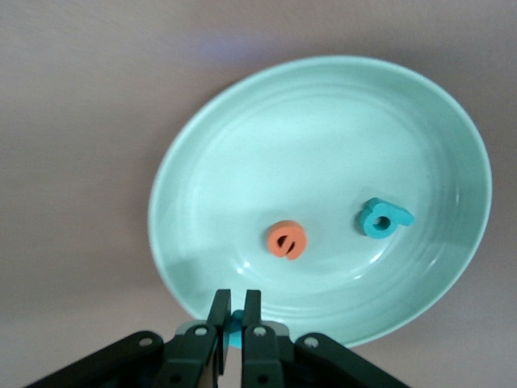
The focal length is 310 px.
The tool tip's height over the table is 58mm.
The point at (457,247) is 21mm above the table.
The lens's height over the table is 180mm.
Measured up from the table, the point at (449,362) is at 0mm.
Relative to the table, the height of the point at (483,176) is 25mm.
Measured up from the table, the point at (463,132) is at 23mm.
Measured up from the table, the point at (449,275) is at 25mm.
